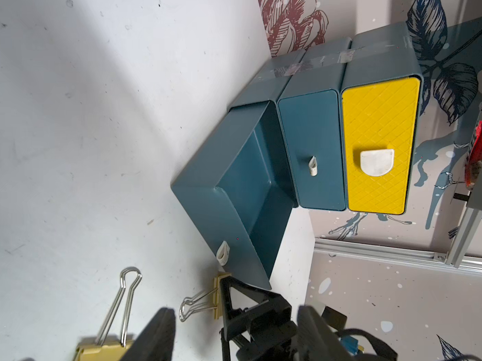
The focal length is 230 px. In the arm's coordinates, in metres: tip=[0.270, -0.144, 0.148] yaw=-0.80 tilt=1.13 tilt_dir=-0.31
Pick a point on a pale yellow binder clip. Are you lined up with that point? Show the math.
Pale yellow binder clip: at (98, 357)
Spot straight below the gripper: (62, 258)
Offset right in the image ~ 0.018 m
Offset up in the image ~ -0.075 m
Image right, in the arm's axes = (cos(yaw), sin(yaw)) = (cos(-0.80), sin(-0.80)) = (0.697, -0.717)
Image up, in the arm's axes = (-sin(yaw), cos(yaw)) = (0.717, 0.697)
Move = offset right * image right + offset up * image up = 0.018 * (0.697, -0.717) + (-0.075) * (0.717, 0.697) = (-0.041, -0.065) m
New position = tip + move = (0.270, -0.144) + (-0.041, -0.065) = (0.229, -0.209) m
Distance to move = sqrt((-0.041)**2 + (-0.065)**2) = 0.077 m
Lined up (within 0.02 m)? 0.077 >= 0.02, so no
